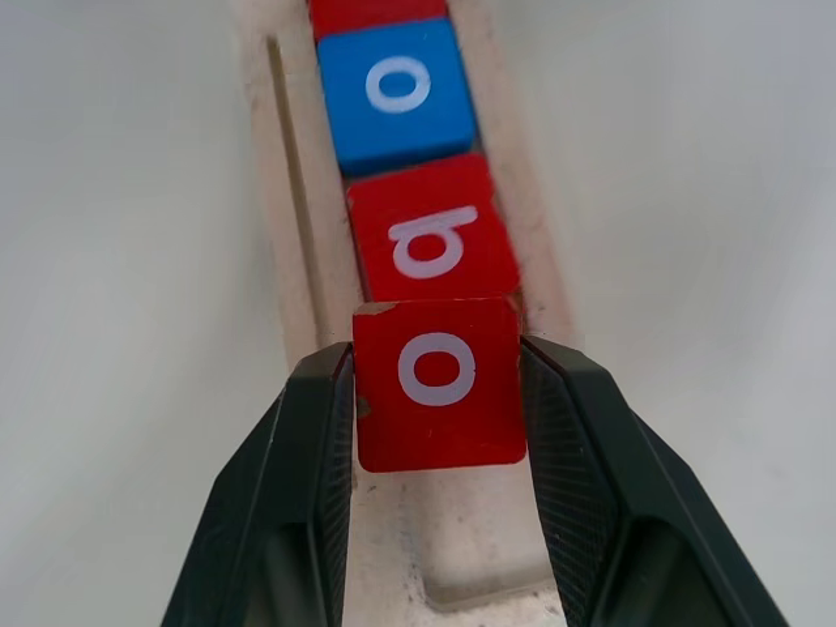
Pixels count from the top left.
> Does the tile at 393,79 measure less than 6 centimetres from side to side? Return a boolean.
true
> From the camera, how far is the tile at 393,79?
12 centimetres
